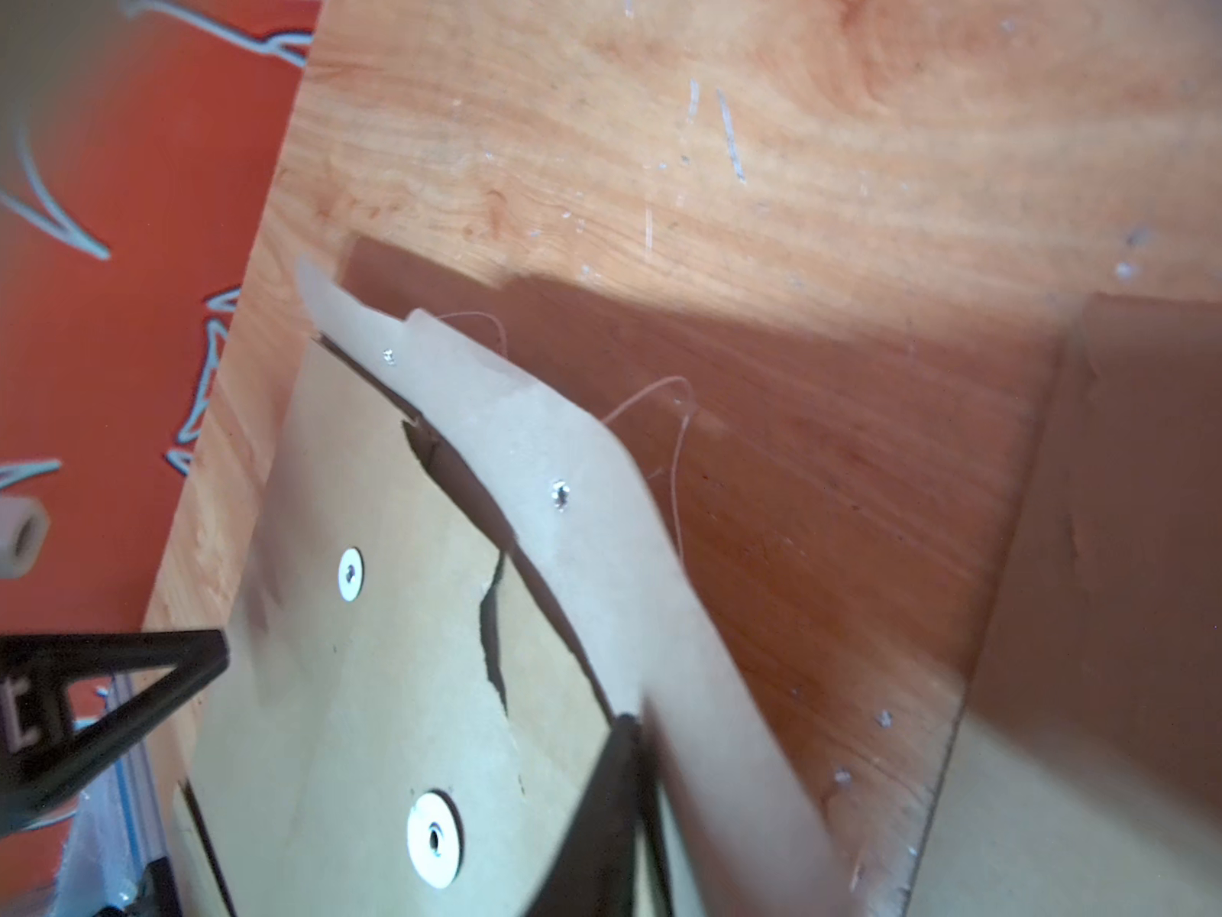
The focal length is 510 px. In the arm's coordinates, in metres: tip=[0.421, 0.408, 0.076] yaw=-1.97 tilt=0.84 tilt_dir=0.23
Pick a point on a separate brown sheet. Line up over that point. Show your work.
Separate brown sheet: at (1188, 750)
Where the gripper would land: (787, 681)
Gap right in the image: about 0.078 m
Gap up in the image: about -0.001 m
Image right, in the arm's axes = (cos(yaw), sin(yaw)) = (cos(-1.97), sin(-1.97)) = (-0.389, -0.921)
Image up, in the arm's axes = (-sin(yaw), cos(yaw)) = (0.921, -0.389)
Move = gap right * image right + gap up * image up = 0.078 * (-0.389, -0.921) + (-0.001) * (0.921, -0.389) = (-0.031, -0.071) m
Target = tip + move = (0.421, 0.408) + (-0.031, -0.071) = (0.390, 0.337) m
Length of the move = sqrt((-0.031)^2 + (-0.071)^2) = 0.077 m
Lined up already (within 0.02 m)? 0.077 >= 0.02, so no
